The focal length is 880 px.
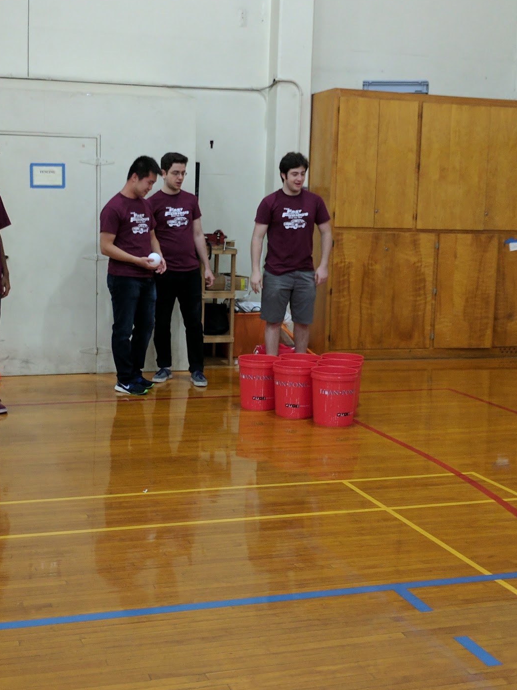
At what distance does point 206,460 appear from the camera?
4618 millimetres

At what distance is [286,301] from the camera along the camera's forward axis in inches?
238

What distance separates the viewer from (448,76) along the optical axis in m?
8.43

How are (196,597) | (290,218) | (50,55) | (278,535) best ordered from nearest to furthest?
(196,597) < (278,535) < (290,218) < (50,55)

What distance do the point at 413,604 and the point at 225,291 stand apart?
4.04 meters

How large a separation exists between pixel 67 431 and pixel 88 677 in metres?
2.68

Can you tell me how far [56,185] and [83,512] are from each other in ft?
11.2

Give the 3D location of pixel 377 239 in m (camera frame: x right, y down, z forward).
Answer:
(1.03, -0.93, 7.73)

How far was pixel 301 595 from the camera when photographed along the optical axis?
308 cm

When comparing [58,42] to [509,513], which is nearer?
[509,513]

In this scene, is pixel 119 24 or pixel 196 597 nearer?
pixel 196 597

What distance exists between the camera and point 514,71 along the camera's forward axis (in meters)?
8.67

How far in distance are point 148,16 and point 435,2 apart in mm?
2811

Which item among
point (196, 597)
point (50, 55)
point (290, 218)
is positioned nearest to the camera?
point (196, 597)

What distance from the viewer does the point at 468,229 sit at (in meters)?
8.06

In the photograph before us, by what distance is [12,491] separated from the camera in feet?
13.0

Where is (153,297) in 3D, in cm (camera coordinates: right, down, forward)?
(-74, -33, 612)

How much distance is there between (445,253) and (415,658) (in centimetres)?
570

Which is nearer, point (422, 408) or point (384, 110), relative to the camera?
point (422, 408)

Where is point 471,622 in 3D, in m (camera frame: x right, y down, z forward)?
(0.68, 0.90, 2.95)

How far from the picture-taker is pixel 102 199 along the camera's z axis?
6.63 meters

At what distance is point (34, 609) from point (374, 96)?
5.80 meters

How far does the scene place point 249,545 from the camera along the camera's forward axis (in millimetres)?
3490
